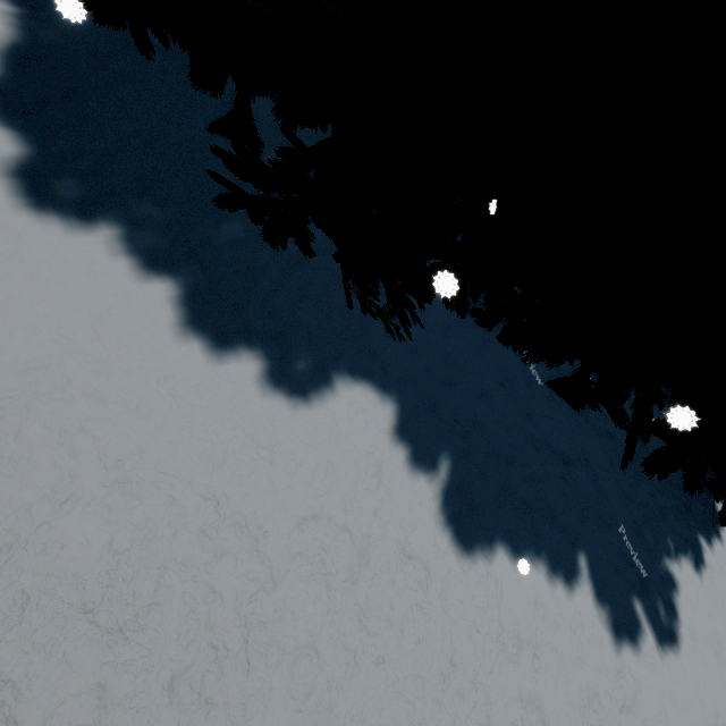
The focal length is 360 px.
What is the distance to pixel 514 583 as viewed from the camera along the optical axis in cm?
331

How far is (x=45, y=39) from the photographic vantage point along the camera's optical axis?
9.30 feet

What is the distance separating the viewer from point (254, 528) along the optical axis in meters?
2.38

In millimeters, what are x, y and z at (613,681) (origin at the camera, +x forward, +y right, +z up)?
(3514, 2421, -3080)

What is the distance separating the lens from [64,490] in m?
1.97

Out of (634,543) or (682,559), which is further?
(682,559)

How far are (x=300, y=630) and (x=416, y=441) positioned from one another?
65.4 inches

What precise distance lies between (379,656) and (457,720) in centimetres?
81

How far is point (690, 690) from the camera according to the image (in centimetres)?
406

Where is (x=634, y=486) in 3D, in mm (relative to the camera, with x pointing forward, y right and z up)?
(4930, 3690, -1671)

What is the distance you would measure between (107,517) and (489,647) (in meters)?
3.00

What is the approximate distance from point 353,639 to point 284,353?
2082mm

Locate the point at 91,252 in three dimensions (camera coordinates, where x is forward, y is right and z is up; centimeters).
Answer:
(247, -185, 75)

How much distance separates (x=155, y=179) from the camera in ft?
9.52

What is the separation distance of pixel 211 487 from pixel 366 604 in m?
1.38

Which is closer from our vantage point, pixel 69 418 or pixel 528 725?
pixel 69 418

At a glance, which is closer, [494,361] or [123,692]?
[123,692]

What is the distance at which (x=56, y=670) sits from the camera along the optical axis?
174 cm

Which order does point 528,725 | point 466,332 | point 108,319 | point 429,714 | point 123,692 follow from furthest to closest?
point 466,332
point 528,725
point 429,714
point 108,319
point 123,692

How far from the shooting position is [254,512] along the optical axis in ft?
7.93

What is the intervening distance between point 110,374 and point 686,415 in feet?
12.3

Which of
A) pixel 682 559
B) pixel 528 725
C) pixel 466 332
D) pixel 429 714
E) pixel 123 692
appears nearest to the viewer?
pixel 123 692

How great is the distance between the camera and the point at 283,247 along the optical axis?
1.66m
